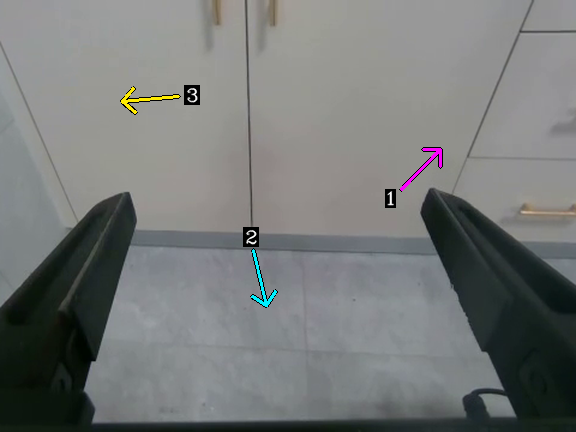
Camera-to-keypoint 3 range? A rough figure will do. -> 687 mm.
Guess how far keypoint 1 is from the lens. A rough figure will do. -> 772 mm.
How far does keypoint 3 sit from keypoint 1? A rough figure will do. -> 602 mm.
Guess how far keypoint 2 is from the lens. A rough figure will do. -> 914 mm.
